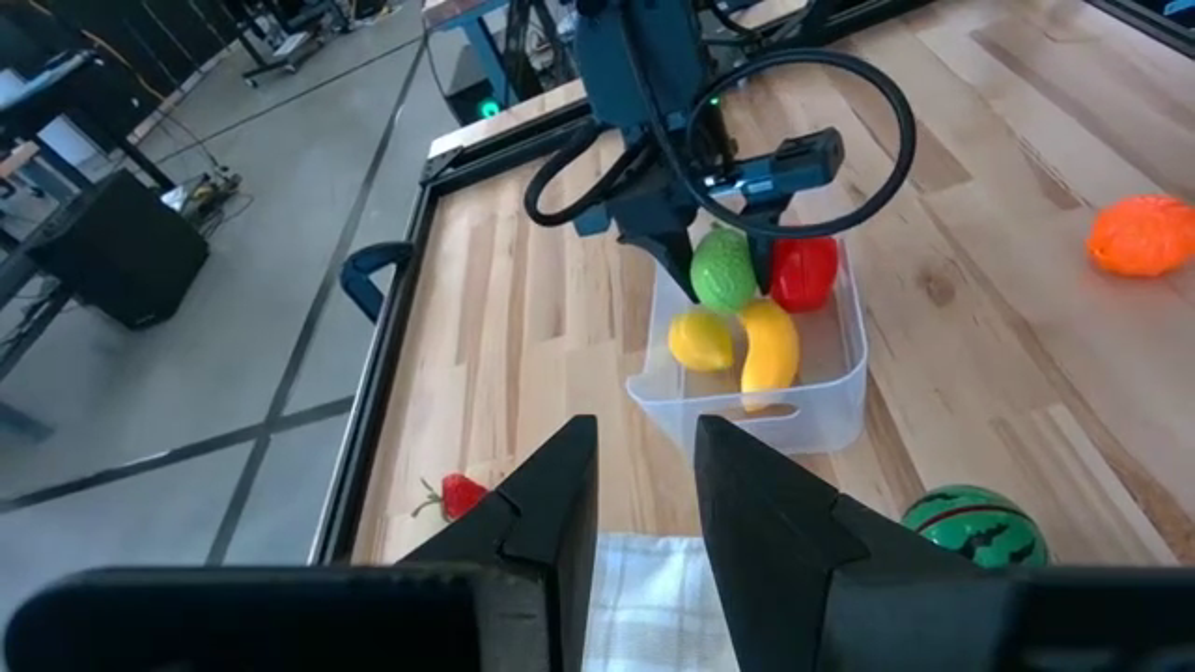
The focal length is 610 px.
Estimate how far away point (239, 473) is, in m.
2.175
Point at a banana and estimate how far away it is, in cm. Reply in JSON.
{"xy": [773, 342], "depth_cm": 39.6}
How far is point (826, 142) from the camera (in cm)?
35.3
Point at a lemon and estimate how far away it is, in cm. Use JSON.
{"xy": [699, 333], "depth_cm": 43.0}
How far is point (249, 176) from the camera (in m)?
4.449
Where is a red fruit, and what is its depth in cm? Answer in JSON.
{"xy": [458, 495], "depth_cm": 45.7}
